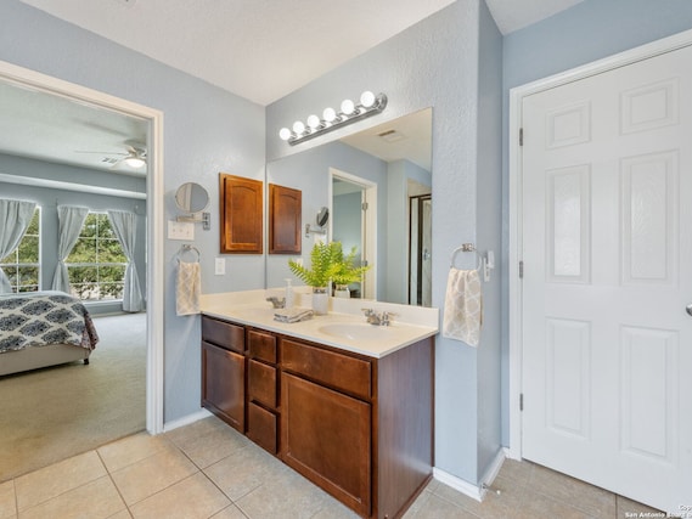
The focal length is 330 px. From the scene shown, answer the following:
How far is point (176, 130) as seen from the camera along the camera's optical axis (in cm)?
222

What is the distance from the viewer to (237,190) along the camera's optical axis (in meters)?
2.53

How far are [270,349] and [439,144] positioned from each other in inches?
56.1

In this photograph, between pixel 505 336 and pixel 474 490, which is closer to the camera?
pixel 474 490

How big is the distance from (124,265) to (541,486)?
7409 millimetres

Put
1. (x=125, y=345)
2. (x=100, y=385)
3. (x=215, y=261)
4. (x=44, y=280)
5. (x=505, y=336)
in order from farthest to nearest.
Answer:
(x=44, y=280) > (x=125, y=345) > (x=100, y=385) > (x=215, y=261) > (x=505, y=336)

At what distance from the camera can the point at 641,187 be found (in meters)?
1.55

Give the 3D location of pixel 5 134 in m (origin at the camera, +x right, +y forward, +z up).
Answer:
(-3.90, 3.68, 1.44)

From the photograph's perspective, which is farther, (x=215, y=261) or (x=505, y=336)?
(x=215, y=261)

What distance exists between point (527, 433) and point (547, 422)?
0.46ft

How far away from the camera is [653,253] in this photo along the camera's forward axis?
1.53 meters

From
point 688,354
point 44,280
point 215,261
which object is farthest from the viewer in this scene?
point 44,280

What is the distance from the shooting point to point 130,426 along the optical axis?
2.27 m

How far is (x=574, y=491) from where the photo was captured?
1645 millimetres

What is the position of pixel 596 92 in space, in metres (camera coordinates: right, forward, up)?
(1.24, 1.65, 0.83)

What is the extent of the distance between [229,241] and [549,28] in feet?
7.79

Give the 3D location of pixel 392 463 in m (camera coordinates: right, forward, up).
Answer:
(0.20, 1.41, -0.88)

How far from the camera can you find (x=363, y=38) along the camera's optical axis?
76.3 inches

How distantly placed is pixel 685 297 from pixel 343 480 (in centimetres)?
170

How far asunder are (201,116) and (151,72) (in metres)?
0.37

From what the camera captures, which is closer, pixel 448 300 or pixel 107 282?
pixel 448 300

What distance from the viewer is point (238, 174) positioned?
256 cm

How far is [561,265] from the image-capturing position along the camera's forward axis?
1.77 meters
